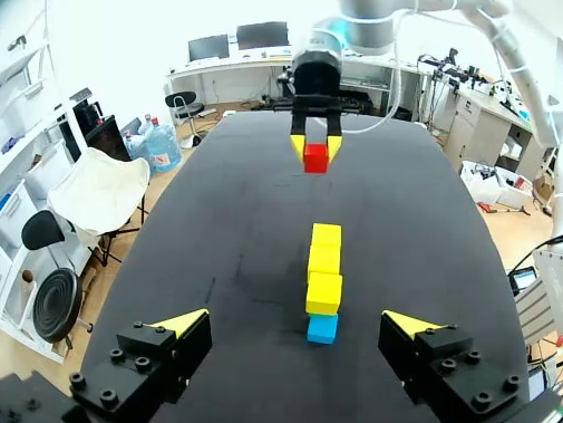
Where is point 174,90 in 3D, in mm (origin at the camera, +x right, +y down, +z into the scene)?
(-1423, -1608, 2587)

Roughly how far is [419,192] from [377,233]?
166mm

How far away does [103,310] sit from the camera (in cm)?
27.1

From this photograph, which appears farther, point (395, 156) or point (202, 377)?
point (395, 156)

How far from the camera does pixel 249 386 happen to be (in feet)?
0.683

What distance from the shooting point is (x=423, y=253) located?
320 mm

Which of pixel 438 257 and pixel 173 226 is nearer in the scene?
pixel 438 257

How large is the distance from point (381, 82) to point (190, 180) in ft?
9.249

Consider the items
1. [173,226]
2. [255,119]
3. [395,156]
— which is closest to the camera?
[173,226]

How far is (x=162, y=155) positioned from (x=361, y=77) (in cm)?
238.2

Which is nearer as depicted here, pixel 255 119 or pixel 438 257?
pixel 438 257

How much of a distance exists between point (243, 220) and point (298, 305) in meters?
0.175

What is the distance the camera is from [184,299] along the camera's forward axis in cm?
29.2

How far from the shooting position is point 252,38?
233.5cm

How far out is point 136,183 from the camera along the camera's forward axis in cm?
114.8

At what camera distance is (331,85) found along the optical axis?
0.312 m

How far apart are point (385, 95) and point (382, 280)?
2.814 meters

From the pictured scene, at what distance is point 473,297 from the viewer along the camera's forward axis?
0.251 m

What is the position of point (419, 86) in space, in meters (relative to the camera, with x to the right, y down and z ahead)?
(1.588, -1.513, 2.132)

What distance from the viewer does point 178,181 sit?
492 mm

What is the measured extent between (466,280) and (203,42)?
11.554 ft

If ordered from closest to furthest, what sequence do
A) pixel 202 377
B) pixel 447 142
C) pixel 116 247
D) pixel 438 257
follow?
pixel 202 377, pixel 438 257, pixel 116 247, pixel 447 142

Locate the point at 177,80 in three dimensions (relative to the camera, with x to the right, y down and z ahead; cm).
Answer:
(-140.1, -176.6, 258.5)
